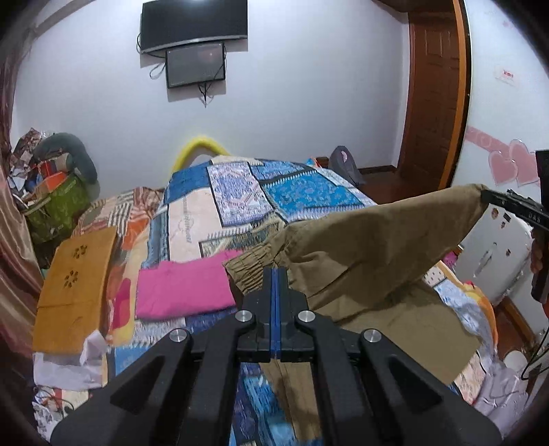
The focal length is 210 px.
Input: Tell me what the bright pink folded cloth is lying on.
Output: The bright pink cloth is lying on the patchwork bed cover.
Input: Length of the straight line joining the blue patchwork quilt located at [275, 192] and the folded pink cloth located at [182, 288]? Measure in meters. Reply in plain English.
Output: approx 0.442 m
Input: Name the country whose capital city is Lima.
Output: Peru
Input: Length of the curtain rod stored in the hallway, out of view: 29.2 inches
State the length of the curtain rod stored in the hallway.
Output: The curtain rod is 29.2 inches long.
Input: Tell me the distance from the camera to the blue patchwork quilt located at [275, 192]. Measure in meters. Reply in plain English.
Output: Depth: 0.709 m.
Input: From the camera, how far is the folded pink cloth located at [182, 288]? Measure in meters. Reply in plain English.
Output: It's roughly 0.387 m from the lens.
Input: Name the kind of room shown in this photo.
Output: It looks like a bedroom with pale walls.
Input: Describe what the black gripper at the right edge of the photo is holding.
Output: It is holding up one end of a brownish-beige piece of fabric.
Input: Distance of the surface at [296, 114] from the lens? Measure in meters. Reply in plain English.
Output: Close to 1.553 m.
